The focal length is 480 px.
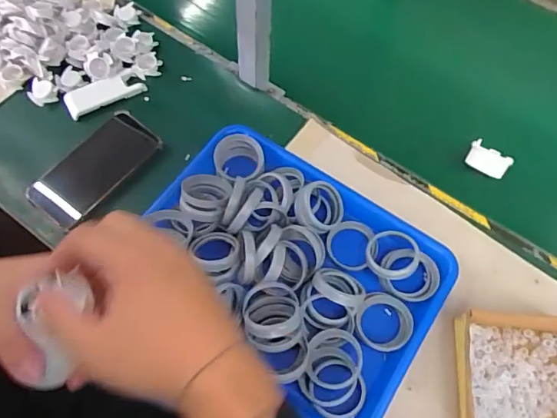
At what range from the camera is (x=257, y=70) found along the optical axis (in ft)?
2.123

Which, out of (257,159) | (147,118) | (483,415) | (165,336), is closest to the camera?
(165,336)

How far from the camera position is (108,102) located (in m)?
0.662

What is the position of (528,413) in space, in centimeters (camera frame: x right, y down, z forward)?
(25.6, 21.0, 48.8)

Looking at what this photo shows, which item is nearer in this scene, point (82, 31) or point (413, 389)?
point (413, 389)

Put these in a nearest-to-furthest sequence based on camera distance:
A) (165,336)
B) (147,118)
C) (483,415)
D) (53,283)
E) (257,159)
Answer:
1. (165,336)
2. (53,283)
3. (483,415)
4. (257,159)
5. (147,118)

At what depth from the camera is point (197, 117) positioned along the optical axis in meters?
0.665

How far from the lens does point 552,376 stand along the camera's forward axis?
1.667 feet

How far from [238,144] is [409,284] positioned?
26.8 cm

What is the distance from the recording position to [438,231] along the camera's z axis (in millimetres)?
579

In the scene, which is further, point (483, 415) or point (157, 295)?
point (483, 415)

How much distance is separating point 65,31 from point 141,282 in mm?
552

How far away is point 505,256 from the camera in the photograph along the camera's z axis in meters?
0.569

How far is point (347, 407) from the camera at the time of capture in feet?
1.590

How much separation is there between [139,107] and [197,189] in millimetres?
176

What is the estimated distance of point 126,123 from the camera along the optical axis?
2.110 feet

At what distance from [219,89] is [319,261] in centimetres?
30.6

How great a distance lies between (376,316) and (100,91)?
0.476 meters

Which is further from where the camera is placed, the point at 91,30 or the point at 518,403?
the point at 91,30

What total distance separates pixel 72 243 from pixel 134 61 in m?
0.449

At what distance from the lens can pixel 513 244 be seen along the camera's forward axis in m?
0.578

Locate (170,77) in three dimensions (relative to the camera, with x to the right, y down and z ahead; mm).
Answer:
(-155, -189, 686)

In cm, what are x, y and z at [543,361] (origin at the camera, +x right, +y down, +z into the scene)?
(28.6, 16.4, 51.3)
